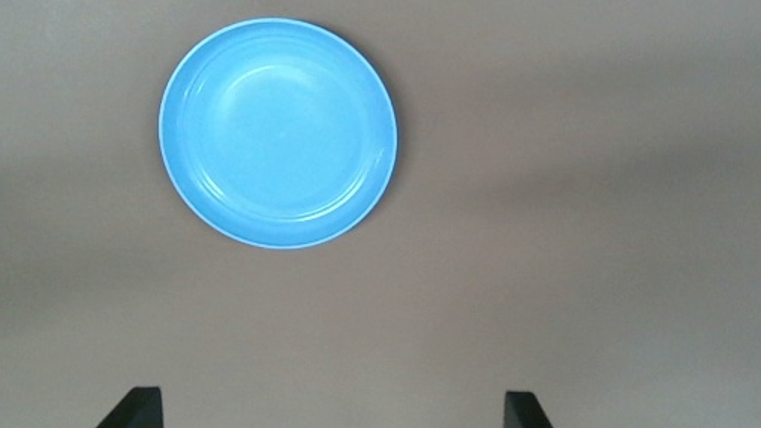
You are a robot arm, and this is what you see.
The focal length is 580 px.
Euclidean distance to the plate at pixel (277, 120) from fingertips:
37 centimeters
